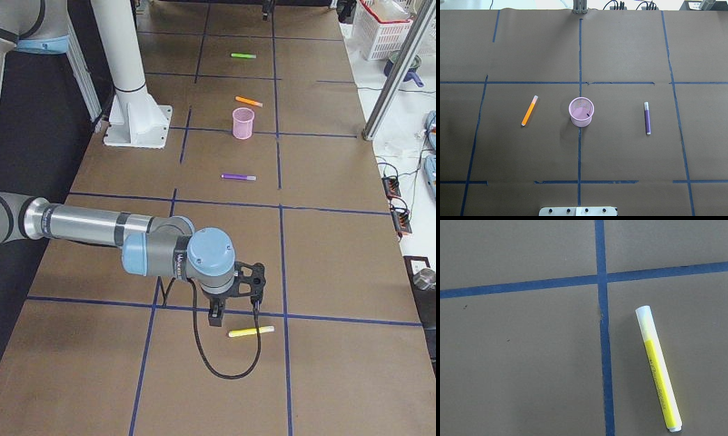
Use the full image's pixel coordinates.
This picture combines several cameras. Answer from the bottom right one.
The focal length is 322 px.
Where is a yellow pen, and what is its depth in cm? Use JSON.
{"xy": [659, 370], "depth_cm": 33.0}
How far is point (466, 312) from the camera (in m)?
0.370
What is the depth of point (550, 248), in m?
0.361
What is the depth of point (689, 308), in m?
0.341
